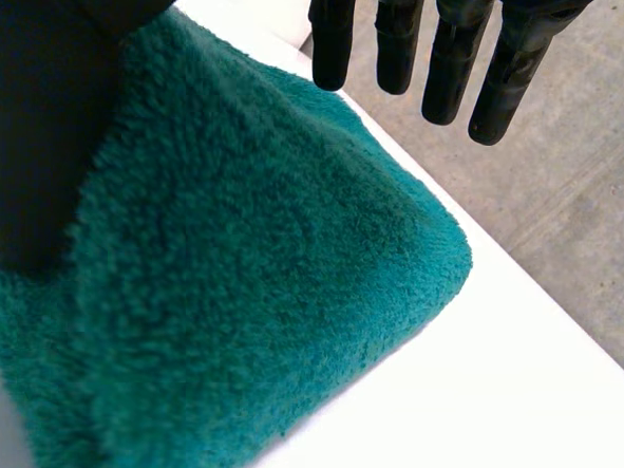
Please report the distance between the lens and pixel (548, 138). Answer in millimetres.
566
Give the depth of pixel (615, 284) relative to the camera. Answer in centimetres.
51.1
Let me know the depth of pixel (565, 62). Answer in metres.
0.557
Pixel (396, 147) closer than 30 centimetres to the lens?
No.
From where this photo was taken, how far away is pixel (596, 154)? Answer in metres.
0.531
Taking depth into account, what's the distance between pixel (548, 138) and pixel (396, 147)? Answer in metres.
0.221
